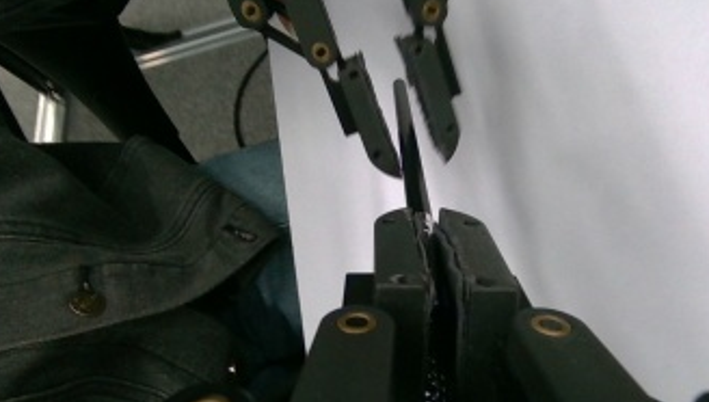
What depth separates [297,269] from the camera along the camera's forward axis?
24.6 centimetres

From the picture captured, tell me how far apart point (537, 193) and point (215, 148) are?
976 mm

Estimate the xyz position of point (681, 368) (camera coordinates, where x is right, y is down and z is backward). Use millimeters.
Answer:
(136, 70, -185)

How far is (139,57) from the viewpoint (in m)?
1.268

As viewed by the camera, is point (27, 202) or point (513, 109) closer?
point (513, 109)

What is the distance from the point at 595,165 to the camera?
0.227 metres

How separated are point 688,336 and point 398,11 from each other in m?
0.234

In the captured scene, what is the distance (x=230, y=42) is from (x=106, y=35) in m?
0.854

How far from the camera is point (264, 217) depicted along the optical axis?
0.380 meters

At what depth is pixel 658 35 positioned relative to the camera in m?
0.245

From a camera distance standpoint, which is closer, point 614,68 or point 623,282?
point 623,282

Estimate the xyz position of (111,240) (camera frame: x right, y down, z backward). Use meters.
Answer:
(-0.159, 0.026, -0.314)

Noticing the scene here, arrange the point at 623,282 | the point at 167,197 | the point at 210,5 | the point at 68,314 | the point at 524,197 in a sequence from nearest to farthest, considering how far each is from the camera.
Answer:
1. the point at 623,282
2. the point at 524,197
3. the point at 68,314
4. the point at 167,197
5. the point at 210,5

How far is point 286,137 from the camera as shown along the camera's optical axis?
0.280 m

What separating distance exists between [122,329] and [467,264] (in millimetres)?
264

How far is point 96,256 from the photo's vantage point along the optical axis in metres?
0.288

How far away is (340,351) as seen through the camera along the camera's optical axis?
0.069 meters

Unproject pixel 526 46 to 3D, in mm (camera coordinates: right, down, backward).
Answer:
(98, -88, -263)

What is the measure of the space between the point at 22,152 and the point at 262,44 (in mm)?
968

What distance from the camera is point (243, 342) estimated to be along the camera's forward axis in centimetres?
35.6

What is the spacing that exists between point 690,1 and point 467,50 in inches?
4.80

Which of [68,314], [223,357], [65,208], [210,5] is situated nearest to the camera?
[68,314]

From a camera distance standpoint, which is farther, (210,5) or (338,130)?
(210,5)
